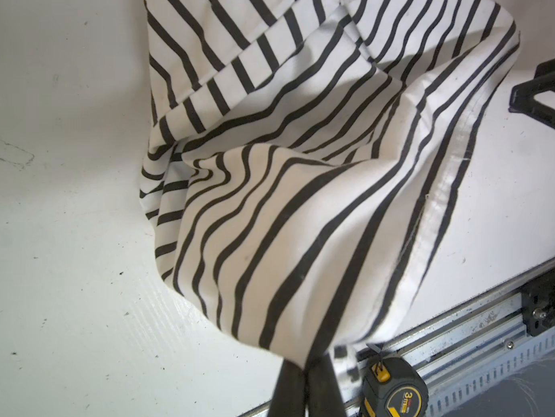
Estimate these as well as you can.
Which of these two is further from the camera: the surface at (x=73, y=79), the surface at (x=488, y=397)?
surface at (x=488, y=397)

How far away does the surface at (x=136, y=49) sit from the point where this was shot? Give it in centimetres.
19.2

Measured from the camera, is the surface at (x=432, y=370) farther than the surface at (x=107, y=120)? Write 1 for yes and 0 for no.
1

